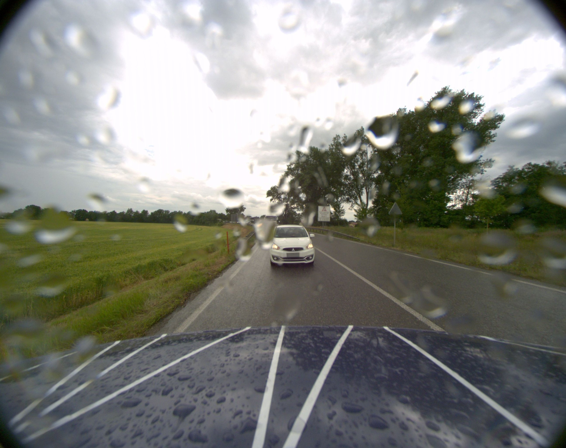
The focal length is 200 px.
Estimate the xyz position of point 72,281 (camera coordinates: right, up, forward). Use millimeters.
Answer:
(-7703, -2001, 7235)

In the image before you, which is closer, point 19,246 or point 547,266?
point 547,266

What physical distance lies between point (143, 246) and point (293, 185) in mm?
56669

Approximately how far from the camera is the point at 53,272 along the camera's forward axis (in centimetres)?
913

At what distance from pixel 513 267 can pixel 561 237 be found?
1500 centimetres

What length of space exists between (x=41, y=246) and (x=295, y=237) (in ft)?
77.7

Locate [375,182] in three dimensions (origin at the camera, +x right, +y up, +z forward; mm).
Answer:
(29677, 14152, 64274)

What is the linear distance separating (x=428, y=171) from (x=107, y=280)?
50.5m

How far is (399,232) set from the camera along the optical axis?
25237 mm

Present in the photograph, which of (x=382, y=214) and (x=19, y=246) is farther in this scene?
(x=382, y=214)

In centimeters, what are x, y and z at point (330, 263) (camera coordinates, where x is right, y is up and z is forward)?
(185, -151, 800)

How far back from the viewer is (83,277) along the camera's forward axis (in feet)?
25.4

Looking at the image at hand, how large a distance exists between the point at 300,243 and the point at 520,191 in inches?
1618

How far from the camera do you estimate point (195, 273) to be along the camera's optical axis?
700 cm

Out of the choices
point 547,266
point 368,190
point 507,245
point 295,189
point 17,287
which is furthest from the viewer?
point 295,189

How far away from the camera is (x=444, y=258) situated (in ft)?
27.2

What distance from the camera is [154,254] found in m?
14.4

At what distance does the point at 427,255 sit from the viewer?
31.9ft

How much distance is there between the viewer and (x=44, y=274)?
8.83 meters

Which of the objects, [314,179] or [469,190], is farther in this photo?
[314,179]

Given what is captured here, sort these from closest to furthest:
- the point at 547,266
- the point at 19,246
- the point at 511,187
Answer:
1. the point at 547,266
2. the point at 19,246
3. the point at 511,187

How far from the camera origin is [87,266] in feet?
34.5

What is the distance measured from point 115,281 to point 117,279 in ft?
0.28
